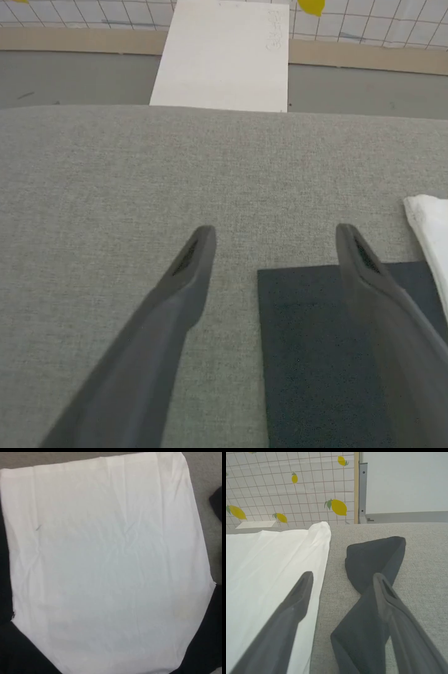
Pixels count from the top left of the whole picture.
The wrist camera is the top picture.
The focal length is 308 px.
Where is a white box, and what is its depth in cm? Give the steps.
Position in the image: (225, 56)
Opposite edges: (163, 51), (288, 59)
Apparent size = √((288 − 163)² + (59 − 51)²) = 125 px
Real size ≈ 20.5 cm
Depth = focal length × real size / apparent size = 308 × 20.5 / 125 = 50.5 cm
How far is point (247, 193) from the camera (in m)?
0.173
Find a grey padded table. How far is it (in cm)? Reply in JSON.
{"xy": [23, 248], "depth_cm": 16.2}
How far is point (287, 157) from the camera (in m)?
0.183
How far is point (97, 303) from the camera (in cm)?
15.0
